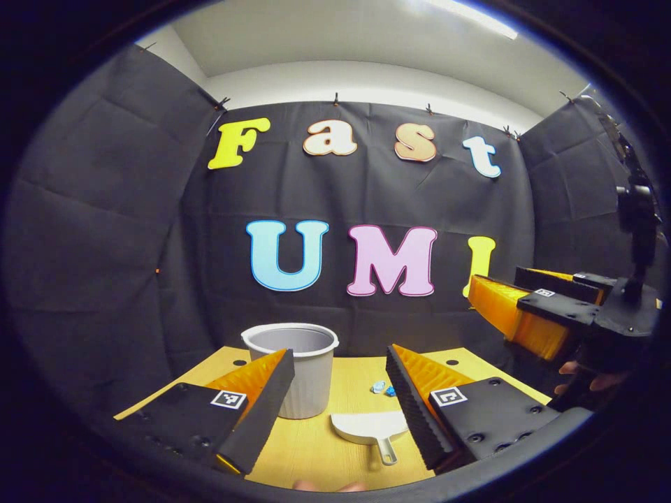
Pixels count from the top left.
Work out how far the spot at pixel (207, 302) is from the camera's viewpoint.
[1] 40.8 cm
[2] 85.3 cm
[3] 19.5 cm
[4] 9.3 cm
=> 2
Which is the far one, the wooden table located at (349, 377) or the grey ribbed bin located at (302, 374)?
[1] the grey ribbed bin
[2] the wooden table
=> 2
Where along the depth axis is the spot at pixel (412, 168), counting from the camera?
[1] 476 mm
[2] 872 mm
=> 2
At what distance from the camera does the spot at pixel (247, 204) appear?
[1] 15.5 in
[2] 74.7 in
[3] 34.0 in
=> 3
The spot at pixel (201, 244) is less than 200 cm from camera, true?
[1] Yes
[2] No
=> 1
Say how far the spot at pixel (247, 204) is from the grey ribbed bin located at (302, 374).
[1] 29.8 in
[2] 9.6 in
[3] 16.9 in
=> 1
